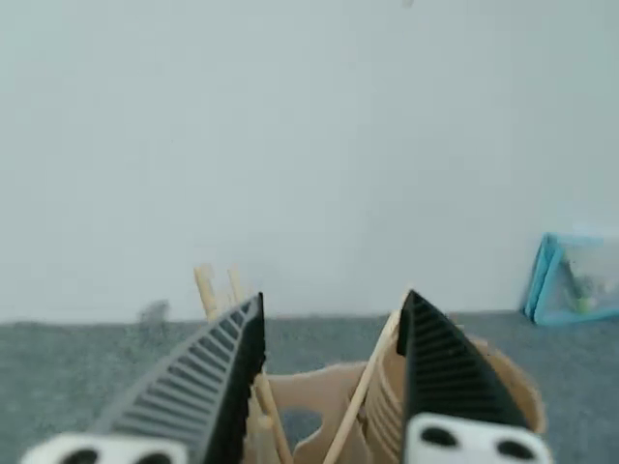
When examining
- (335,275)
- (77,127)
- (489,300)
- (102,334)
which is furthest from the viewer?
(489,300)

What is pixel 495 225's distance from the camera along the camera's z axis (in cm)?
48.3

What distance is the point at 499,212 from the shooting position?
0.475 metres

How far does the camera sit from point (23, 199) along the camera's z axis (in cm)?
36.8

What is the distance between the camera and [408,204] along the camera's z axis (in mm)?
450

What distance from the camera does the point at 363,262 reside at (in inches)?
18.86

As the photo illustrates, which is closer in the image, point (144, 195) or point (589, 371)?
point (144, 195)

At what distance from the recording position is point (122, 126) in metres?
0.358

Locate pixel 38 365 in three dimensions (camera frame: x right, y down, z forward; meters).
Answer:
(-0.226, 0.111, 0.368)

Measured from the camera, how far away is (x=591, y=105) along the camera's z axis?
42.5cm

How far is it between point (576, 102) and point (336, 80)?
0.239 m

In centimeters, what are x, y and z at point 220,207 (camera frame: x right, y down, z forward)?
(-8.4, -2.5, 41.6)

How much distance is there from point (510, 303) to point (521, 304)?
0.056ft

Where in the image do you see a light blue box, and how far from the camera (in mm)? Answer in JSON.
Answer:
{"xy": [568, 280], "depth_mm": 531}

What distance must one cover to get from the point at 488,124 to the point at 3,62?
0.407 meters

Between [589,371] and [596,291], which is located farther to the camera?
[596,291]

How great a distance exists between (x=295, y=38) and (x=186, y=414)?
33.1 centimetres

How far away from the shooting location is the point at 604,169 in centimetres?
46.9

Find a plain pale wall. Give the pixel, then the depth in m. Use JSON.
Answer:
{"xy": [309, 145], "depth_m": 0.400}
